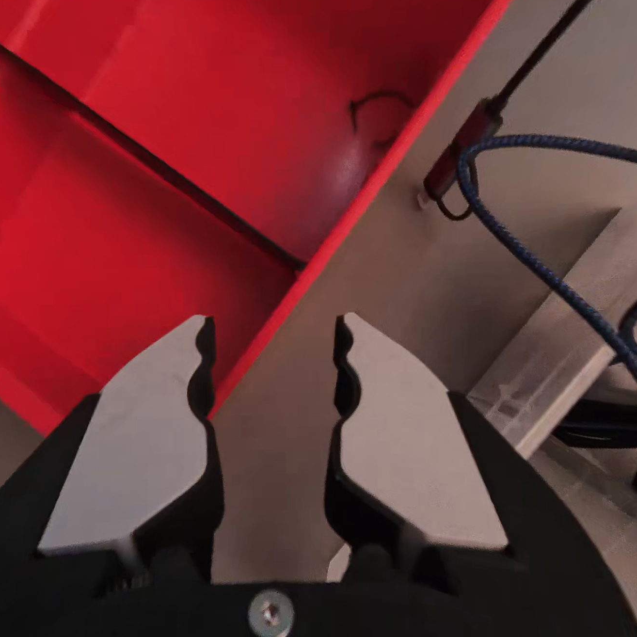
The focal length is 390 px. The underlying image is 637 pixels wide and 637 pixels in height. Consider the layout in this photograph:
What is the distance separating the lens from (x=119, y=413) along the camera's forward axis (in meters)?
0.082

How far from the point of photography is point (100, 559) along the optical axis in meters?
0.055

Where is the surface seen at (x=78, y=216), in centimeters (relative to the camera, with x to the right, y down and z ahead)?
(-15.7, -6.5, 24.1)

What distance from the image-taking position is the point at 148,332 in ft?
0.779

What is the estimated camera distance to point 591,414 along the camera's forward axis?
21.1cm

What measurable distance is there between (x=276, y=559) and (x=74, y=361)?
18.1 centimetres

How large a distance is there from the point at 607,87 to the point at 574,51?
27mm

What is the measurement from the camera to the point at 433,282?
239 mm

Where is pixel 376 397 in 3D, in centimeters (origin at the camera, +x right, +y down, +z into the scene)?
(1.3, 1.9, 9.3)

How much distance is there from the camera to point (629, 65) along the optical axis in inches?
9.48

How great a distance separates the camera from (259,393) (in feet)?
0.783

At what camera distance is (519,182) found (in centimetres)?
24.0

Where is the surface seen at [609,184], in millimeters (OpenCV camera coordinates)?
(156, -72, 238)

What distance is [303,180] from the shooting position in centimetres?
23.8
